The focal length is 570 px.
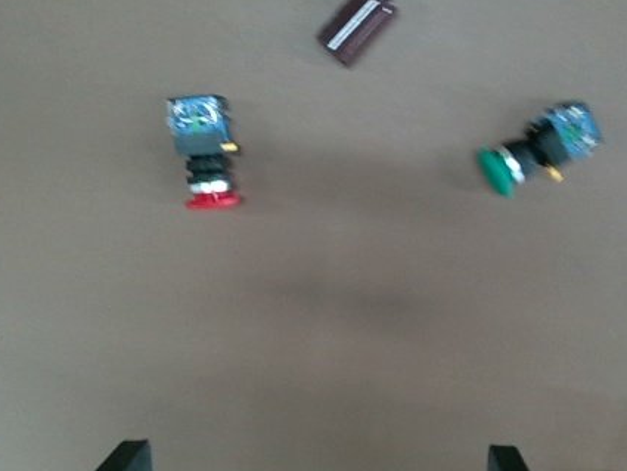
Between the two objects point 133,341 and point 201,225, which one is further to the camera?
point 133,341

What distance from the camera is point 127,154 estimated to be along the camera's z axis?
43.7 cm

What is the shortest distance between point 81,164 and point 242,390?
0.714ft

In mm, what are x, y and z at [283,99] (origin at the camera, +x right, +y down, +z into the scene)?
(-20, -97, 415)

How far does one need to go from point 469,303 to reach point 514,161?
0.392ft

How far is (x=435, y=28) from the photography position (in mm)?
393

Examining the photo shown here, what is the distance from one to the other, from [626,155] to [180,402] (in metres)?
0.404

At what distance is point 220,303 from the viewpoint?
0.461 metres

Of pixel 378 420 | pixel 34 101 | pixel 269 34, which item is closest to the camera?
pixel 269 34

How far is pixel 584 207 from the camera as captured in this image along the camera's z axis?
16.28 inches

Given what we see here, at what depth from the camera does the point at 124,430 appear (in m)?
0.499

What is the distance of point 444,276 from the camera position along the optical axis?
438mm

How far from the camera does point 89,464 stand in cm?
51.2

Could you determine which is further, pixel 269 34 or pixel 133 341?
pixel 133 341

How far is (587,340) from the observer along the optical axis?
0.440m

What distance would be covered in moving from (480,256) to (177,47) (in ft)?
0.881

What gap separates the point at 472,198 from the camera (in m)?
0.420

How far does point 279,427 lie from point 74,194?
0.817ft

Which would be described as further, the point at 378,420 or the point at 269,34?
the point at 378,420

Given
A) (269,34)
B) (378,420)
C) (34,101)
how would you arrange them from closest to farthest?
(269,34)
(34,101)
(378,420)

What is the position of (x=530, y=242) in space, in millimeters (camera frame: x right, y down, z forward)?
(166, 6, 424)

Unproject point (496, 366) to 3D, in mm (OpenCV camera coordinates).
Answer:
(150, 107, 453)

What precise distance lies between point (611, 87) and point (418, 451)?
32.8 centimetres
